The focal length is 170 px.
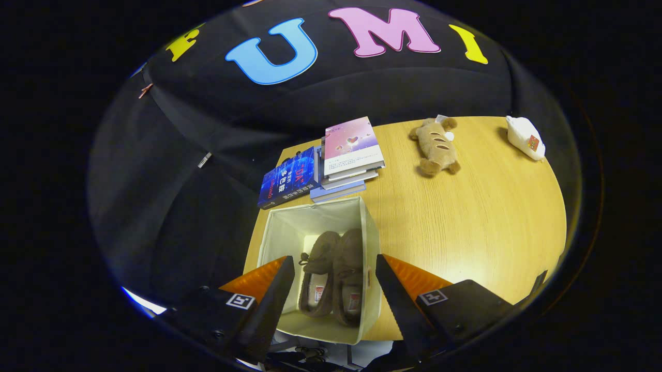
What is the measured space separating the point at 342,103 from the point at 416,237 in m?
0.61

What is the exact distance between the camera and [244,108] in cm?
61.3

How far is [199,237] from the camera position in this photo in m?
0.63

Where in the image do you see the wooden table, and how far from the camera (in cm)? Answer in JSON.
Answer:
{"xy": [465, 216], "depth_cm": 32.1}

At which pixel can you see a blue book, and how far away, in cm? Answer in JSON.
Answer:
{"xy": [287, 178], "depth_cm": 56.1}

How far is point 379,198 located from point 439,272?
10.73 inches

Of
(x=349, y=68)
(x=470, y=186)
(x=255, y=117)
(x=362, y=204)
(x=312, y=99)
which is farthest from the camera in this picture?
(x=255, y=117)

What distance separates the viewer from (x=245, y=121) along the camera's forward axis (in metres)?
0.68

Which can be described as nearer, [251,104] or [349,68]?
[349,68]

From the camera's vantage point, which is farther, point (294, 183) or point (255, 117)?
point (255, 117)

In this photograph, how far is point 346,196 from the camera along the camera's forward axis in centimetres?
49.2

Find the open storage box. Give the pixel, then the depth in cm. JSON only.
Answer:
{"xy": [316, 216], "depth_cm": 33.6}

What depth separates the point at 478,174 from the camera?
1.177ft

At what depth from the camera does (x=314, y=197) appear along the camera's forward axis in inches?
19.08

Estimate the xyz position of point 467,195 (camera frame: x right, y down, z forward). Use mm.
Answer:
(342, 9, 346)

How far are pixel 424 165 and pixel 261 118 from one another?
0.72 m

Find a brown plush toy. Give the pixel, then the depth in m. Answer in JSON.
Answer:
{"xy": [435, 144], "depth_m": 0.396}

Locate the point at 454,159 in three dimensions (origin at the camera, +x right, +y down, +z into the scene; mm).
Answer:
(320, -102, 373)

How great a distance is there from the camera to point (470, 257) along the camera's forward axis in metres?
0.26

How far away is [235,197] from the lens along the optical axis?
89.9 centimetres

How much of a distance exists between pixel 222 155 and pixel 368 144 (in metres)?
0.85
